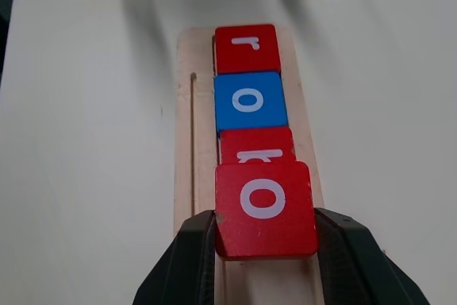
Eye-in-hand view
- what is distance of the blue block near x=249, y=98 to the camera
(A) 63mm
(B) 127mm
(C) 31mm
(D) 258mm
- B
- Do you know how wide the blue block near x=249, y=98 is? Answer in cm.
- 2.8cm
